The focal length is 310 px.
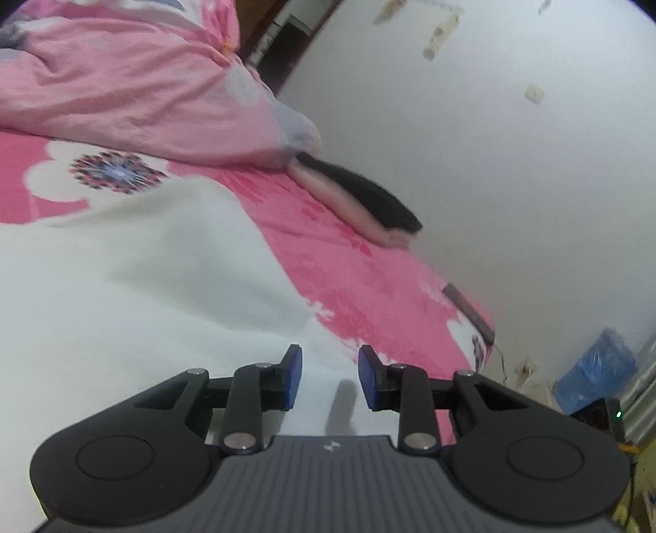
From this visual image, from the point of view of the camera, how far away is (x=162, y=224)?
6.81 inches

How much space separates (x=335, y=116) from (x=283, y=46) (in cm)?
113.1

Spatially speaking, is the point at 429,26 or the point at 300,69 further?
the point at 300,69

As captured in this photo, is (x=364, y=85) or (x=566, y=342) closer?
(x=566, y=342)

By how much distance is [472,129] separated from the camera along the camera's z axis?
1.25 m

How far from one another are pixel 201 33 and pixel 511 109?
53.91 inches

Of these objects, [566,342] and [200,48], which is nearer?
[200,48]

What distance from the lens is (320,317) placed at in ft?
0.95

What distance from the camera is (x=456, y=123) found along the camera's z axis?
1.28 metres

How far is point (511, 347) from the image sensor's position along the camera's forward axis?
1256 millimetres

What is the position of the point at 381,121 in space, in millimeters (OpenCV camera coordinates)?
(282, -867, 1490)

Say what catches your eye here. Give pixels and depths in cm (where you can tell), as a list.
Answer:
- blue bag (594, 376)
- crumpled pink quilt (122, 82): 31.1 cm
- white garment (122, 287): 14.2 cm
- pink floral bed sheet (369, 295): 39.4 cm

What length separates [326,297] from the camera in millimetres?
328

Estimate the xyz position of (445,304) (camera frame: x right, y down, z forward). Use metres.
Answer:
(0.217, 0.044, 0.545)

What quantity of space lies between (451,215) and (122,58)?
1.40 metres

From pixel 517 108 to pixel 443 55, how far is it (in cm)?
50.7

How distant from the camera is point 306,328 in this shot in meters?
0.20

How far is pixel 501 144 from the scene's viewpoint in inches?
46.79
